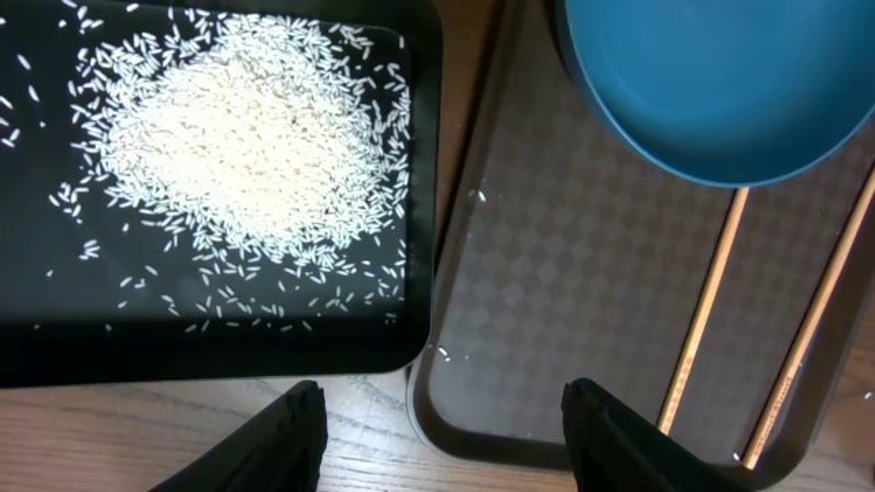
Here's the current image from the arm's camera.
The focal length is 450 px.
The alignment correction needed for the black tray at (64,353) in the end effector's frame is 7.5 in left and 2.9 in down.
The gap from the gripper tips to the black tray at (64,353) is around 9.1 in.
